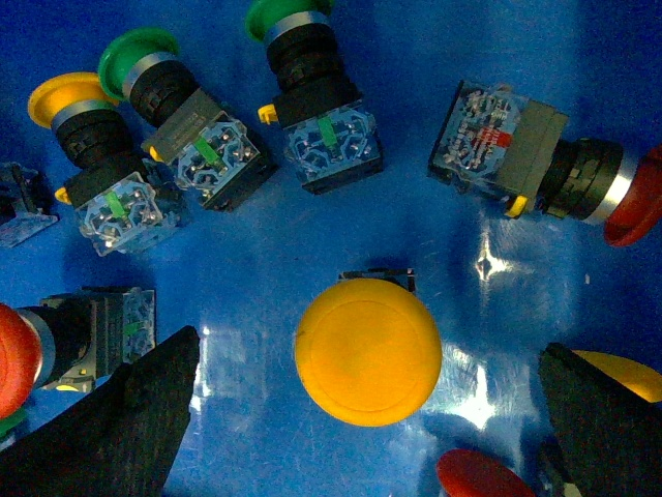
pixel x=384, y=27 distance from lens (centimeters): 17.6
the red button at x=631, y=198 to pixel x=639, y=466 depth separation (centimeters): 5.7
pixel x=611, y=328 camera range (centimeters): 15.6
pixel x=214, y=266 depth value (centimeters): 18.6
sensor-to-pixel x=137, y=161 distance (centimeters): 17.0
